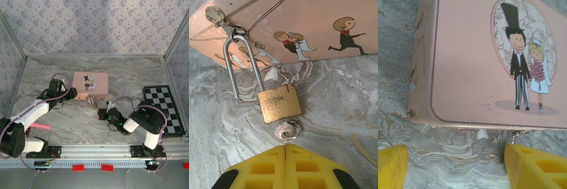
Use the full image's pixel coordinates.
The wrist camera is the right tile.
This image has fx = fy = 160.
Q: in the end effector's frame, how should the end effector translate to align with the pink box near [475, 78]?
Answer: Right: 17 millimetres and up: 26 millimetres.
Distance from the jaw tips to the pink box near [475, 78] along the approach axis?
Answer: 60 millimetres.
